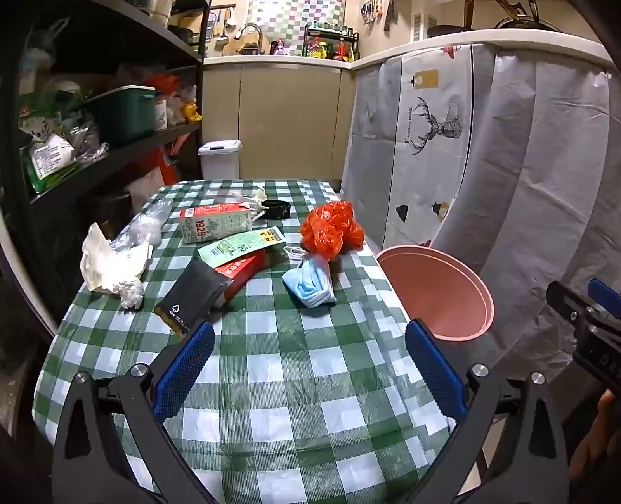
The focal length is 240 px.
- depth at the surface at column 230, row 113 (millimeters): 1069
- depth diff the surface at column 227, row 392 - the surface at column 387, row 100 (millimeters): -549
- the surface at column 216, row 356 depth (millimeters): 203
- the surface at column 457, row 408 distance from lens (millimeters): 52
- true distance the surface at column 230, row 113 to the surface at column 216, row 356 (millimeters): 1258
